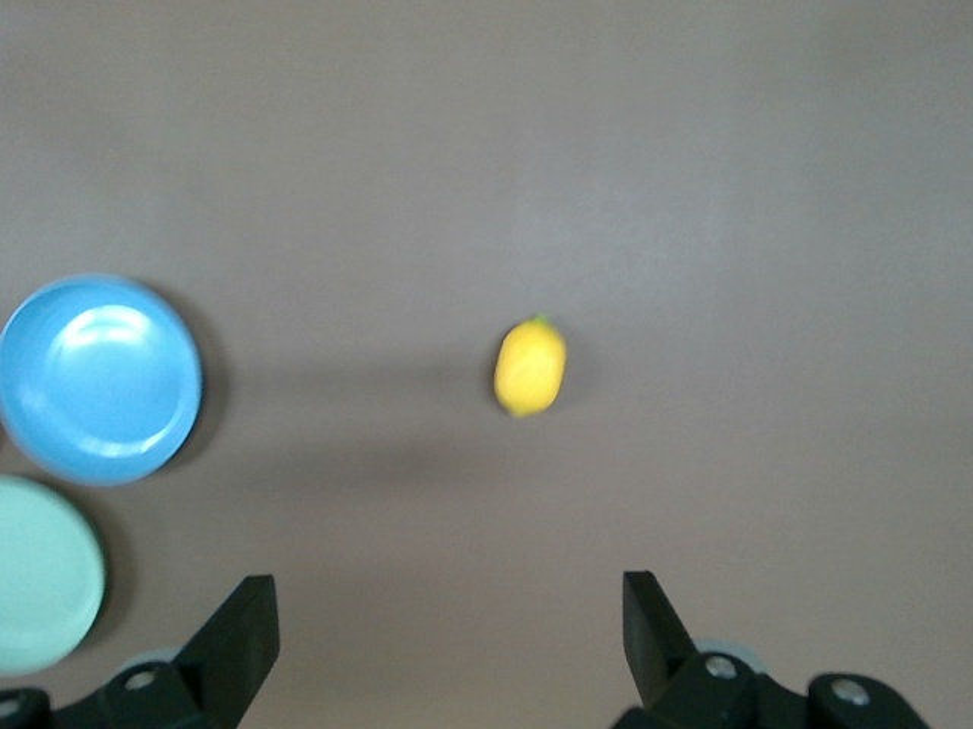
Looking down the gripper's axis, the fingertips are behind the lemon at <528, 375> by 13.7 in.
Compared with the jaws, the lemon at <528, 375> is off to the right.
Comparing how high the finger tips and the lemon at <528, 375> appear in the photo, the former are lower.
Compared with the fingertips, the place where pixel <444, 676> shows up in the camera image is lower.
